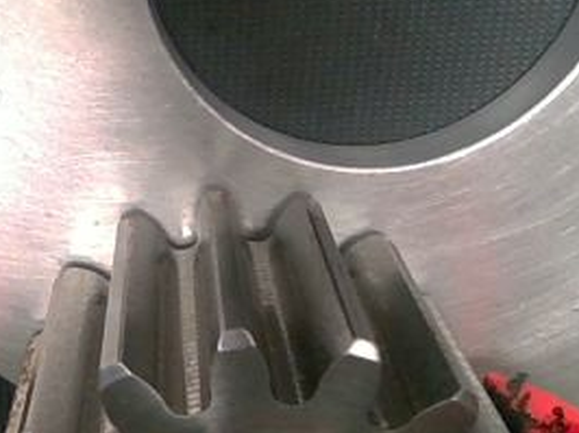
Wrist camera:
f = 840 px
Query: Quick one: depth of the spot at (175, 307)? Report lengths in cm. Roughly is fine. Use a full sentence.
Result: The estimated depth of the spot at (175, 307) from the camera is 8 centimeters.
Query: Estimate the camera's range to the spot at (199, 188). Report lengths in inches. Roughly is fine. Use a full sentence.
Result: In camera coordinates, the spot at (199, 188) has a depth of 4 inches.
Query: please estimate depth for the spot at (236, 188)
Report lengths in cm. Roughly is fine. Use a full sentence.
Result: The depth of the spot at (236, 188) is 9 centimeters.
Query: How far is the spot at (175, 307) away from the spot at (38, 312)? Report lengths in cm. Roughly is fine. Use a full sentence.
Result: The spot at (175, 307) and the spot at (38, 312) sit about 2 centimeters from each other.
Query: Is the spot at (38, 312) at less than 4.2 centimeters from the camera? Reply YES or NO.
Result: NO
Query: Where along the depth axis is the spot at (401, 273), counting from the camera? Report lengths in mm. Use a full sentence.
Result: The depth of the spot at (401, 273) is 90 millimeters.
